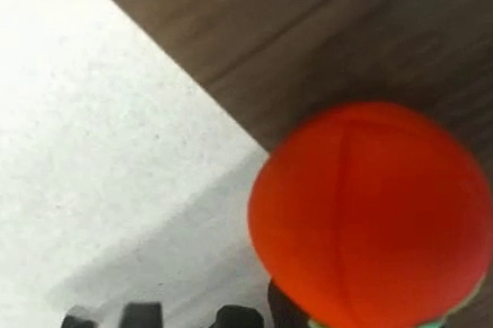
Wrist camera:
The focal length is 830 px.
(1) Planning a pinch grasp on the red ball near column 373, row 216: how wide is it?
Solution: 5.2 centimeters
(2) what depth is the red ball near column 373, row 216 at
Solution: 17.0 centimeters
